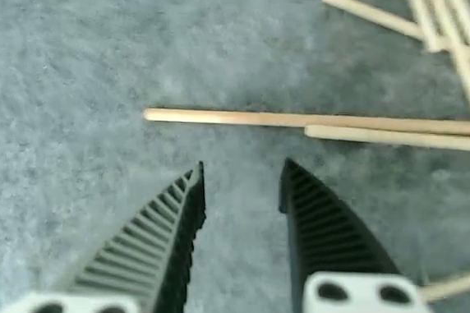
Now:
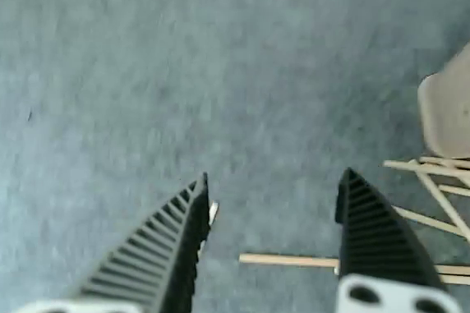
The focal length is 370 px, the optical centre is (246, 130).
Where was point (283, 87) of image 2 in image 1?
out of view
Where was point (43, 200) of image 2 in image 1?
out of view
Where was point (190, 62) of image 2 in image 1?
out of view
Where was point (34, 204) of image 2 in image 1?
out of view
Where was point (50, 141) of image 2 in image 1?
out of view
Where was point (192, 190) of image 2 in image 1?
on the gripper
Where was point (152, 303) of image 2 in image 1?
on the gripper
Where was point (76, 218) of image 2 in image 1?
out of view
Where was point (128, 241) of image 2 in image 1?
on the gripper
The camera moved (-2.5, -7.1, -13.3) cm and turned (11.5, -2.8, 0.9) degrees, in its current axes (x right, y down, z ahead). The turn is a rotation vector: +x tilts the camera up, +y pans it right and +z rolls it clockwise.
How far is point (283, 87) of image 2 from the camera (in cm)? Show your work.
In image 1: out of view, so can't triangulate
Depth ~ 33.0 cm
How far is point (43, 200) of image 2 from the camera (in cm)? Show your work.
In image 1: out of view, so can't triangulate
Depth ~ 33.3 cm
